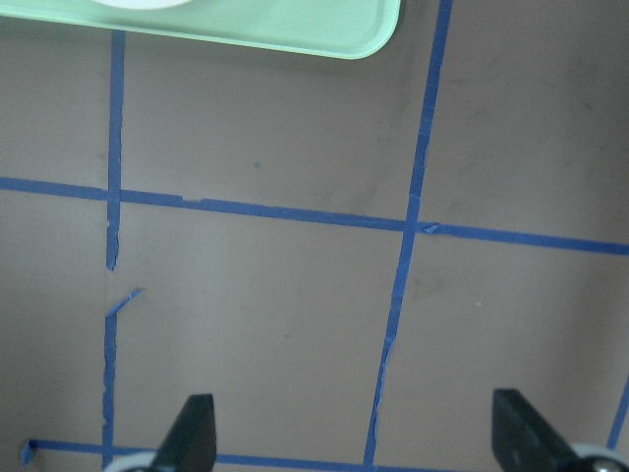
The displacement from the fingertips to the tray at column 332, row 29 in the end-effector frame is 2 mm to the left, 194 mm up and 202 mm forward.
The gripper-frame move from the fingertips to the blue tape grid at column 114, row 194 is 176 mm to the left, 71 mm up and 214 mm forward.
